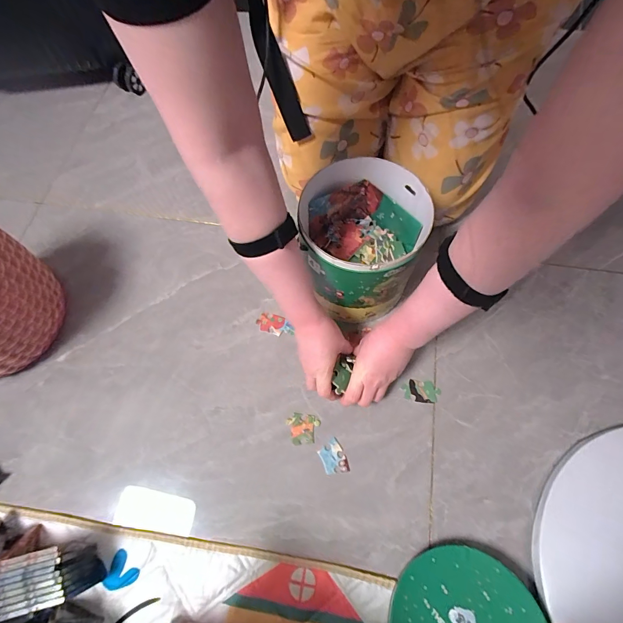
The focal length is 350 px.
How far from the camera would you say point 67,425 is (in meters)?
0.536

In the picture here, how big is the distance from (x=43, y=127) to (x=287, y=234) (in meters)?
0.780

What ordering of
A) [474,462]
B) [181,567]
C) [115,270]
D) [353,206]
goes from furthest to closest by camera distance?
1. [115,270]
2. [353,206]
3. [474,462]
4. [181,567]

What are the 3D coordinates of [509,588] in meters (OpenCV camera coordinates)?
(0.236, 0.330, 0.417)

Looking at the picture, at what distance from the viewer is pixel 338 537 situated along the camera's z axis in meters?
0.467

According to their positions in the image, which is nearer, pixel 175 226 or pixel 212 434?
pixel 212 434

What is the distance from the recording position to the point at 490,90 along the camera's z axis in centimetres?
45.1

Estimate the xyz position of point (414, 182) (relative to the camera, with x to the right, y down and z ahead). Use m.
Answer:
(0.141, -0.177, 0.482)

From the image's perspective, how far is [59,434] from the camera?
529 millimetres

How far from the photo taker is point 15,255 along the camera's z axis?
20.12 inches

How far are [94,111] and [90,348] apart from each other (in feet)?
1.936

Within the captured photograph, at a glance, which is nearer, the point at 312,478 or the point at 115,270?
the point at 312,478

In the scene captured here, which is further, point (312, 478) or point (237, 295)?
point (237, 295)

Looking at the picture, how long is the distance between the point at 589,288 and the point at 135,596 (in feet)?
2.749

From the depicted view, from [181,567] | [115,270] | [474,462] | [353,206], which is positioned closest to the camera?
[181,567]

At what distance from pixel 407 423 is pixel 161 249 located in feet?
1.761

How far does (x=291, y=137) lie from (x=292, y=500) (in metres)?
0.538

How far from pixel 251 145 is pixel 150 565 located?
53.5cm

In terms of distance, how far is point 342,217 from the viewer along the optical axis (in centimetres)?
57.7

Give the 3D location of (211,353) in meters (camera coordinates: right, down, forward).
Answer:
(-0.168, 0.071, 0.580)

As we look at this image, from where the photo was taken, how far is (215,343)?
0.586 metres

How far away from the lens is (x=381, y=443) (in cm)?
51.8

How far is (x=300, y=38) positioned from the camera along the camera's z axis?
0.471m
